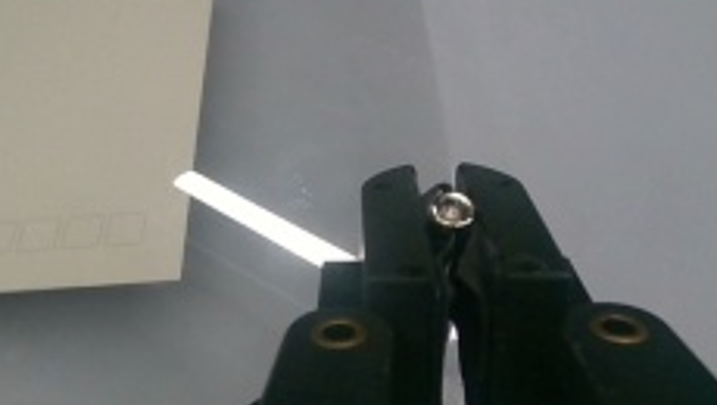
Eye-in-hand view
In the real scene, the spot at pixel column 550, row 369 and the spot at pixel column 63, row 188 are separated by 6.1in, point to point.
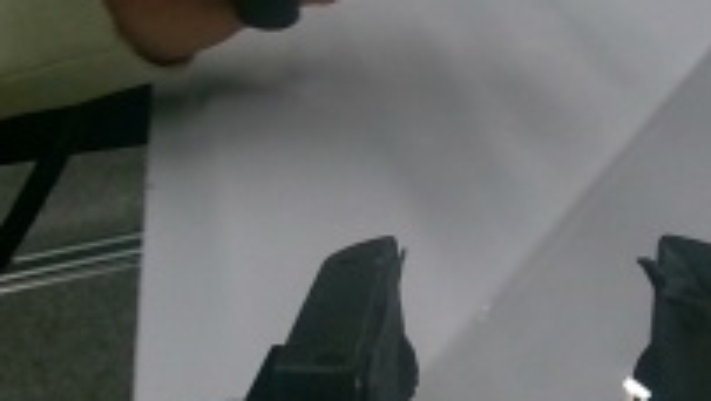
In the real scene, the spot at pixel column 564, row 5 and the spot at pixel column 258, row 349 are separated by 8.9in, point to point.
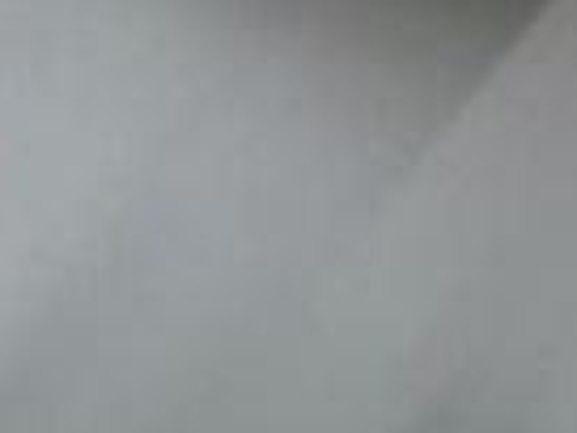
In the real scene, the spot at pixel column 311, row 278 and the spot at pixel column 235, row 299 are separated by 0.6in, point to point.
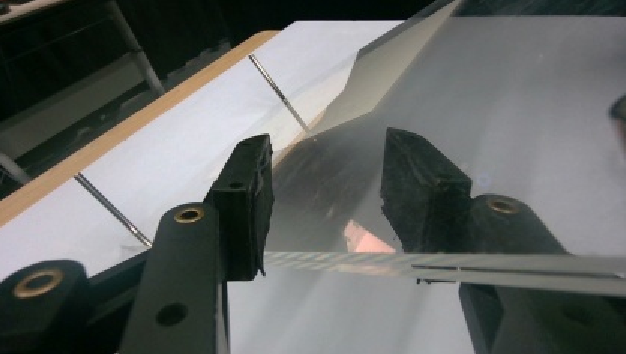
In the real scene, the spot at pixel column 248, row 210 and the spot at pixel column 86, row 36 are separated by 81.8in, point to point.
